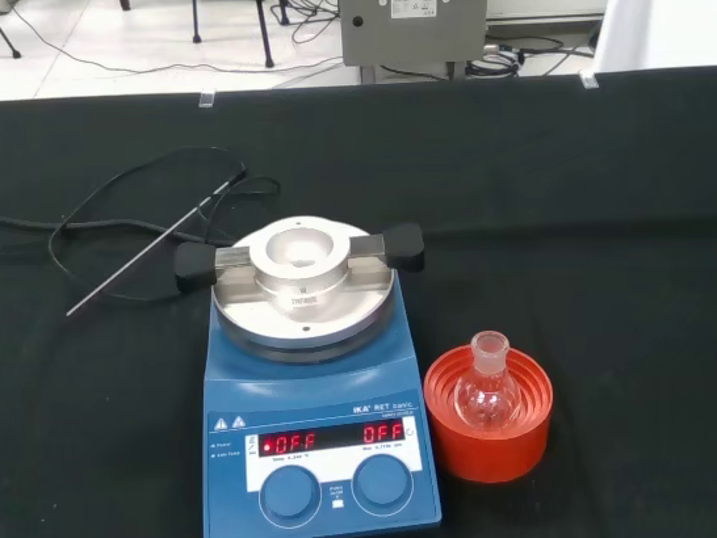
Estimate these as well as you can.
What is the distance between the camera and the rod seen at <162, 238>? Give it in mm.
814 millimeters

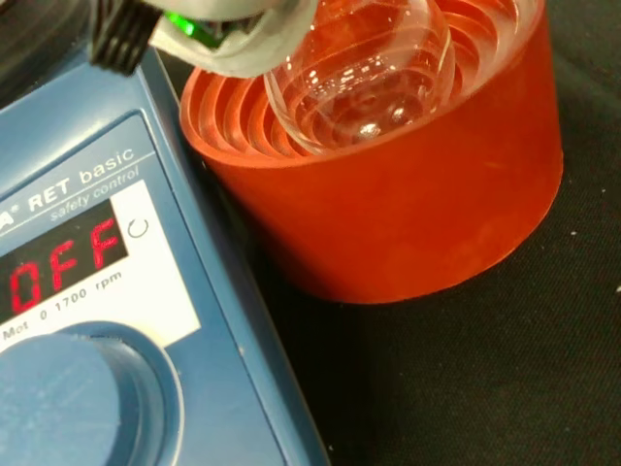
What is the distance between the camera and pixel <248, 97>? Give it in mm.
171 millimeters

